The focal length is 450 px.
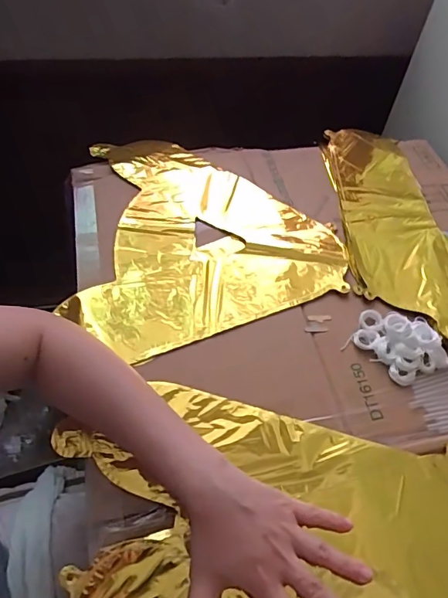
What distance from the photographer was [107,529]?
0.392 m

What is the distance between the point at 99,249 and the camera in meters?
0.561

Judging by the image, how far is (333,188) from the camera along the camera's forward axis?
670 millimetres

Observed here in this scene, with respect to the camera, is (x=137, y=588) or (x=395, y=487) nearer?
(x=137, y=588)

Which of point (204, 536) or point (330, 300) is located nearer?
point (204, 536)

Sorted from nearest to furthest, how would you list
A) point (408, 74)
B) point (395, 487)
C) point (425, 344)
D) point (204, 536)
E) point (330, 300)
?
1. point (204, 536)
2. point (395, 487)
3. point (425, 344)
4. point (330, 300)
5. point (408, 74)

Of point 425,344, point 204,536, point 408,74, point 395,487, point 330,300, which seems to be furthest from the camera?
point 408,74

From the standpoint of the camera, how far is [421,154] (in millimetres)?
728

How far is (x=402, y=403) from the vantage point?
466 millimetres

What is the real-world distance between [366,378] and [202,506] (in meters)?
0.227

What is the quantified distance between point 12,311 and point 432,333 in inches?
16.58

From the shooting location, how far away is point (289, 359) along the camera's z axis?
1.599 feet

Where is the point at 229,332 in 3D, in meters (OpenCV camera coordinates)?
(0.006, 0.037, 0.499)

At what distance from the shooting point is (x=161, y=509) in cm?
39.5

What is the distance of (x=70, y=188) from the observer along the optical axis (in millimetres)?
654

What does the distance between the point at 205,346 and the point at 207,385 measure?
0.047 meters

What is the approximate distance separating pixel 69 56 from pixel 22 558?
894 millimetres

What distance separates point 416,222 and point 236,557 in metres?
0.494

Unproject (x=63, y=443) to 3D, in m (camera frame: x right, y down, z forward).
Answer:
(-0.149, 0.135, 0.421)

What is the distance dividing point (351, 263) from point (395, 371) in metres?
0.149

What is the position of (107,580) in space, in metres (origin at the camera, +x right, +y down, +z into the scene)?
(-0.093, 0.224, 0.360)

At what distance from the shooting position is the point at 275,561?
353 millimetres

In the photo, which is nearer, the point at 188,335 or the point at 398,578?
the point at 398,578
